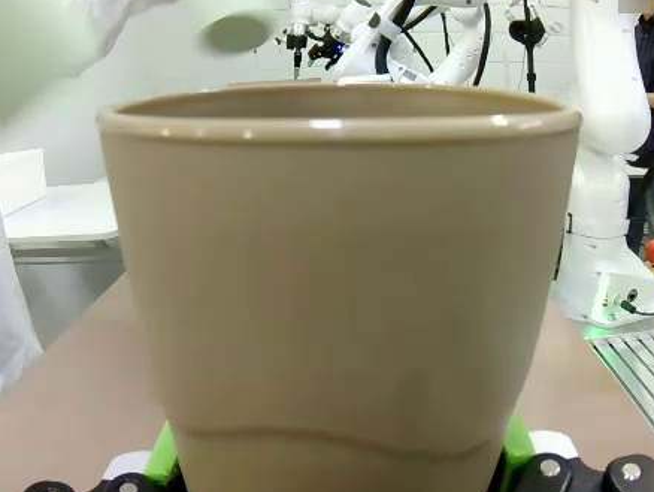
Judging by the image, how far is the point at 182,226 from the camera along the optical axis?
0.063 metres

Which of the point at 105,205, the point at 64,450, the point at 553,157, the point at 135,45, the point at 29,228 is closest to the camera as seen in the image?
the point at 553,157

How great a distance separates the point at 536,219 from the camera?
0.221 feet

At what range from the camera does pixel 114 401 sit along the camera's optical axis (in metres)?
0.463

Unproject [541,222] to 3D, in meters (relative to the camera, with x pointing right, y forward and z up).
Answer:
(0.029, 0.068, 0.003)

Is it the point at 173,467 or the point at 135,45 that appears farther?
the point at 135,45

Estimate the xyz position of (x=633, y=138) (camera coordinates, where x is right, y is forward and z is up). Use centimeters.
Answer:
(46.7, 72.2, 15.8)

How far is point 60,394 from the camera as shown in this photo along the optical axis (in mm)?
469

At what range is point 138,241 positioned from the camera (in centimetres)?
7.0

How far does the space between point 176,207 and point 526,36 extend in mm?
2292

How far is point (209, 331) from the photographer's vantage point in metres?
0.069

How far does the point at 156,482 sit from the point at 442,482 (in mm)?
55

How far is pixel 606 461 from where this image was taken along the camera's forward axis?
353 mm

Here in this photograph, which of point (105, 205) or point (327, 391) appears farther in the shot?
point (105, 205)

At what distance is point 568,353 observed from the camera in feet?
1.673

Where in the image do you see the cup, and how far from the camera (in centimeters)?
(338,299), 6.3 centimeters

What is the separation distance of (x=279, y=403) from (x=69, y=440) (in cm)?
41.7

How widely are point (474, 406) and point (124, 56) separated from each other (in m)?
3.468
